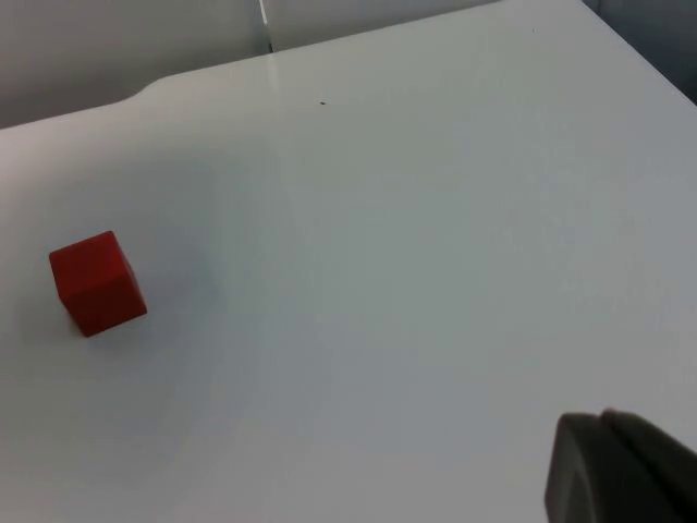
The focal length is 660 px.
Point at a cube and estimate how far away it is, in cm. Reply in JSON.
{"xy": [98, 283], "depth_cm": 48.0}
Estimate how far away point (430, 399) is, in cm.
45.0
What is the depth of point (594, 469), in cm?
9.7
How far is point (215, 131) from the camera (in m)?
0.67
